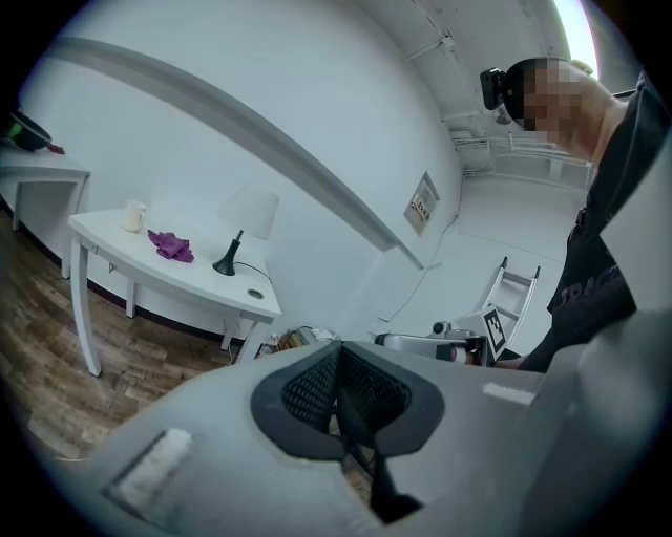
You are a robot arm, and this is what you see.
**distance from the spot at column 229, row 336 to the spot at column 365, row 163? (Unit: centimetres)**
153.6 centimetres.

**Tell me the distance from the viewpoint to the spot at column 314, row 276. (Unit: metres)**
1.228 metres.

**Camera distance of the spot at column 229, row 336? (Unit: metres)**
0.943 metres.

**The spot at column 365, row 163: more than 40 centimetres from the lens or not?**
Yes.

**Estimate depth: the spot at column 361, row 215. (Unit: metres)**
1.252 metres.

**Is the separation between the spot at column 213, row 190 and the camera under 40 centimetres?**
No.

